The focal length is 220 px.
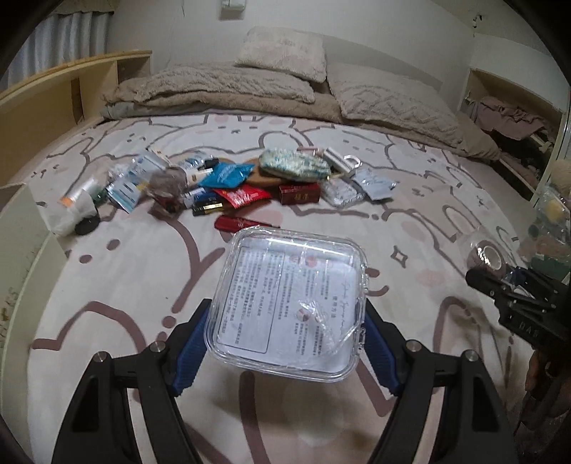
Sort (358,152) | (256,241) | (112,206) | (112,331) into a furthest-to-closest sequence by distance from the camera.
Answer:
(358,152) → (112,206) → (112,331) → (256,241)

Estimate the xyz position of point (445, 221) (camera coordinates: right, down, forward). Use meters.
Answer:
(0.312, -0.043, 0.333)

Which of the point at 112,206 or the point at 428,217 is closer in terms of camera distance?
the point at 112,206

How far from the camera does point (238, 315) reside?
0.093 metres

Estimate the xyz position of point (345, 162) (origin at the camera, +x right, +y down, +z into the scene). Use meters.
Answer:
(0.108, -0.139, 0.348)

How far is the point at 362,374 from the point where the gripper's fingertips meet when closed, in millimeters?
97

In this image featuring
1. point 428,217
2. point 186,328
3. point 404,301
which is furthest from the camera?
point 428,217

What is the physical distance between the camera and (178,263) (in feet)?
0.689

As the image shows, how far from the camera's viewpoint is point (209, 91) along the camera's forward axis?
1.928ft

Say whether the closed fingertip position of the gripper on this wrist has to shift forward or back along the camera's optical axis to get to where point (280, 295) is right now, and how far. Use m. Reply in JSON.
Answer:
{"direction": "back", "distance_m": 0.033}

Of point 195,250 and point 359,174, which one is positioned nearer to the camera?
point 195,250

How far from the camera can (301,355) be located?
8.6 centimetres

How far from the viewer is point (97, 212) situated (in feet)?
0.758

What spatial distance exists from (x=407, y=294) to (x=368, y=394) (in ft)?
0.390

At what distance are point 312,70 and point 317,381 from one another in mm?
982

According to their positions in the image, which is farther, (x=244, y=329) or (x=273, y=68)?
(x=273, y=68)

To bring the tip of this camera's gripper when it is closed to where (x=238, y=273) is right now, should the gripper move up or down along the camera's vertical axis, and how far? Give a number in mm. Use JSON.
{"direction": "up", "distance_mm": 21}

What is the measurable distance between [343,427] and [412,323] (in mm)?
122

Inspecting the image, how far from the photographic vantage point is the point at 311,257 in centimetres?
10.7

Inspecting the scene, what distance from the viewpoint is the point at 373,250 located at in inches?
9.94

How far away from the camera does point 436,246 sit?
0.904ft

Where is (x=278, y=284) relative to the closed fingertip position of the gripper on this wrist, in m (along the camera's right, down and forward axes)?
(-0.002, -0.016, -0.031)

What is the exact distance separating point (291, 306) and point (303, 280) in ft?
0.045

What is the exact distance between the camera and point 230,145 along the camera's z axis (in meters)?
0.437

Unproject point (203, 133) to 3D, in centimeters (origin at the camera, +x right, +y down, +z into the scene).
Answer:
(-20.3, -28.3, 48.4)

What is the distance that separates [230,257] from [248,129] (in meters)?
0.519

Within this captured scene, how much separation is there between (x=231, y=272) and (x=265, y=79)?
816 millimetres
